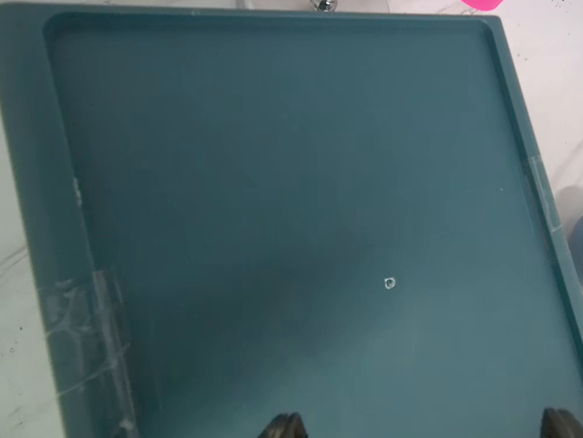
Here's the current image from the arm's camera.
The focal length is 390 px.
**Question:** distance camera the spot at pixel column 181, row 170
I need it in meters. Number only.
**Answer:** 0.140

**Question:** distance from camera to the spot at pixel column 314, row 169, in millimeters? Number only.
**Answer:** 148

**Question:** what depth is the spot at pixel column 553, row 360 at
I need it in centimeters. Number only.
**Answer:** 15.1

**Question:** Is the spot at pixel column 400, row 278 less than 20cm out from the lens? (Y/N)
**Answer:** Y

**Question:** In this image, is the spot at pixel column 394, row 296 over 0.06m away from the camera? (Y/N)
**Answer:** Y

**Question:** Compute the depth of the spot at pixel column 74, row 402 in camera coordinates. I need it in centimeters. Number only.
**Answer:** 12.1

